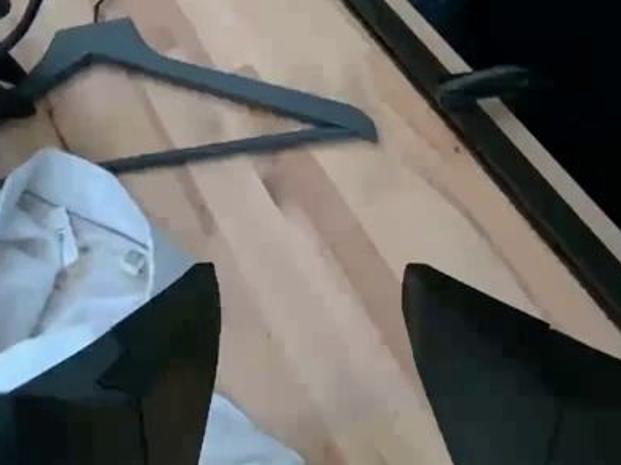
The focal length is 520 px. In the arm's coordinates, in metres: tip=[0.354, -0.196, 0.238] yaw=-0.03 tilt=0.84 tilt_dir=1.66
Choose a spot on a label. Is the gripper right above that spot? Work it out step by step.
Label: pixel (68, 240)
Going straight down, the gripper lands at: (333, 398)
Gap right in the picture ~ -0.182 m
Gap up in the picture ~ 0.105 m
Picture right, in the arm's axes = (cos(yaw), sin(yaw)) = (cos(-0.03), sin(-0.03)) = (1.000, -0.030)
Picture up, in the arm's axes = (-sin(yaw), cos(yaw)) = (0.030, 1.000)
Move = gap right * picture right + gap up * picture up = -0.182 * (1.000, -0.030) + 0.105 * (0.030, 1.000) = (-0.179, 0.110) m
Goal = tip + move = (0.354, -0.196) + (-0.179, 0.110) = (0.175, -0.086) m
Distance to move = sqrt((-0.179)**2 + 0.110**2) = 0.210 m
Lined up (within 0.02 m)? 0.210 >= 0.02, so no
